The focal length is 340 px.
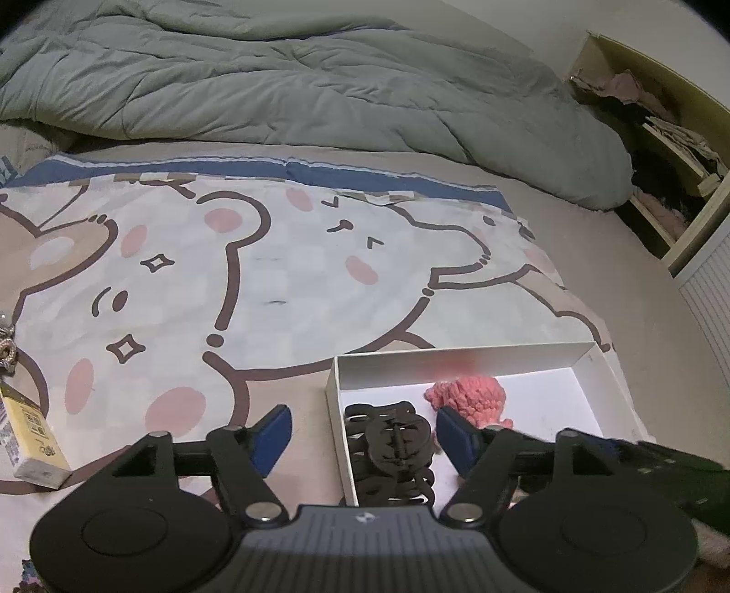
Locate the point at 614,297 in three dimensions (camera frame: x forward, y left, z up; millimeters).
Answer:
(555, -508, 76)

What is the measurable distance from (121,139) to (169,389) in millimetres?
522

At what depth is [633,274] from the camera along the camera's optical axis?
65.7cm

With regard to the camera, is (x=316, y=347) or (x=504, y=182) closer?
(x=316, y=347)

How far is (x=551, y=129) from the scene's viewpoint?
744 mm

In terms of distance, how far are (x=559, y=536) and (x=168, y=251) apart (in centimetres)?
37.4

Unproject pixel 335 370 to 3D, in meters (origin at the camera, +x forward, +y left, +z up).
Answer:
(0.236, 0.020, -0.025)

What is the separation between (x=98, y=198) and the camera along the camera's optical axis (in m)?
0.310

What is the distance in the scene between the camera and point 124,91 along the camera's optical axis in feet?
1.167

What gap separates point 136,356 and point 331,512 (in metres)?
0.254

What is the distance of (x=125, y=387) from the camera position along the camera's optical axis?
22.0 centimetres

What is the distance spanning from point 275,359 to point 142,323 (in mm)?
127

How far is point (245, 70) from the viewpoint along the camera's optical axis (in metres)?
0.486

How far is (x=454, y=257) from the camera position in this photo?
43.2 cm

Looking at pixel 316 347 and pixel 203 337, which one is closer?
pixel 203 337

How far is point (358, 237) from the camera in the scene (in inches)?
15.95

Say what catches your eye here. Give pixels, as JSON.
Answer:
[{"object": "keychain", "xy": [7, 350]}, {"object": "yellow carton", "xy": [31, 439]}]

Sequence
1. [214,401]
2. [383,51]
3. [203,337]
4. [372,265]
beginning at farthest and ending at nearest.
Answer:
[383,51] → [372,265] → [203,337] → [214,401]
